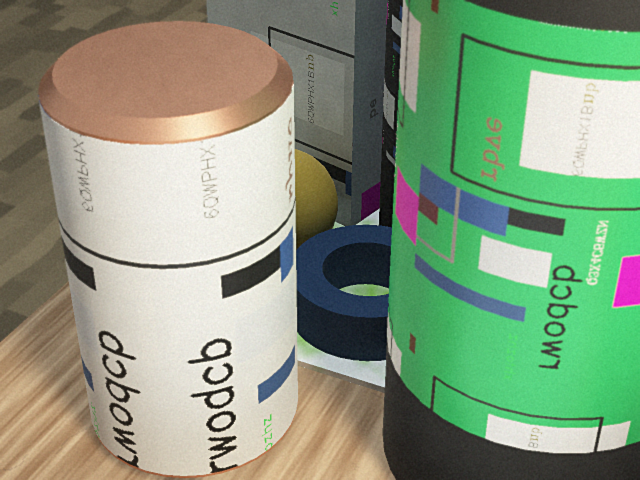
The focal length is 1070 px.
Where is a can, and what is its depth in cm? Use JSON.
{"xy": [179, 239], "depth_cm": 26.8}
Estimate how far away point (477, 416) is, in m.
0.27
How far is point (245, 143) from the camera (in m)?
0.26
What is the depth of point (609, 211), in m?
0.23
